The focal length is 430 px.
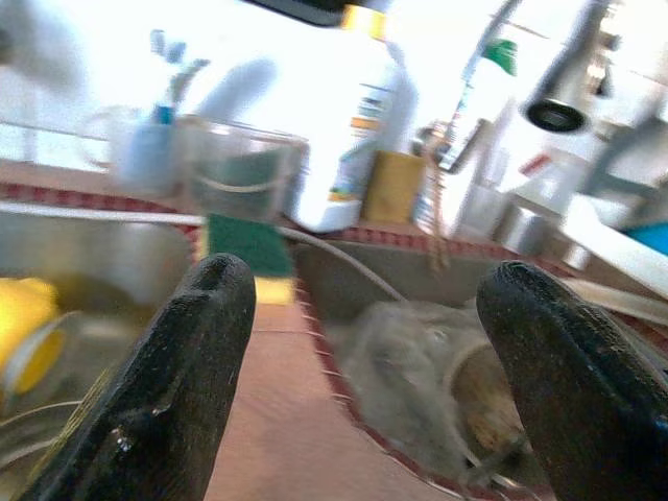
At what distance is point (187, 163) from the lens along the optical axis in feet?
1.246

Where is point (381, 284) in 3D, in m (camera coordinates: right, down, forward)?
(0.049, 0.043, 0.494)

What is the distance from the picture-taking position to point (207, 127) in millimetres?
365

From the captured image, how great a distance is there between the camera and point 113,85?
0.411 metres

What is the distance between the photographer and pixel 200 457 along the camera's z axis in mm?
70

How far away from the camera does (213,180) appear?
0.372 metres

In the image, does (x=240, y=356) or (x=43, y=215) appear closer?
(x=240, y=356)

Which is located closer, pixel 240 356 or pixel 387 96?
pixel 240 356

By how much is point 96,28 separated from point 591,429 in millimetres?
476

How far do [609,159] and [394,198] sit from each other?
313 millimetres

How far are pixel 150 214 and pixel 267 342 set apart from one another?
7.50 inches

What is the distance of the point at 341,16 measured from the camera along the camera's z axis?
422mm

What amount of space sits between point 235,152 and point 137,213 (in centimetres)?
11.4

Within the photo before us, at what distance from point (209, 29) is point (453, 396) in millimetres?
449

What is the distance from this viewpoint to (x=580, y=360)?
0.218 feet

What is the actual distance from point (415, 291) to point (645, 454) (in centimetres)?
48.2

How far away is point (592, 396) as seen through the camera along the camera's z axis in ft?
0.209

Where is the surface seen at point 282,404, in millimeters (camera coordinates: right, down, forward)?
(-31, 84, 226)

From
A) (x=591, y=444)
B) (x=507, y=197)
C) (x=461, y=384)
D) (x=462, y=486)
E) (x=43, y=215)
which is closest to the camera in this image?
(x=591, y=444)

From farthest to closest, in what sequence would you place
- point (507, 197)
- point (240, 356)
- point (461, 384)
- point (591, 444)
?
point (507, 197)
point (461, 384)
point (240, 356)
point (591, 444)

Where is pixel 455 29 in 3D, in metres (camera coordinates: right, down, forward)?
(0.134, -0.253, 0.487)

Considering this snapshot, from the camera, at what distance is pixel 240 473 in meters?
0.185

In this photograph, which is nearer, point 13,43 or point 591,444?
point 591,444
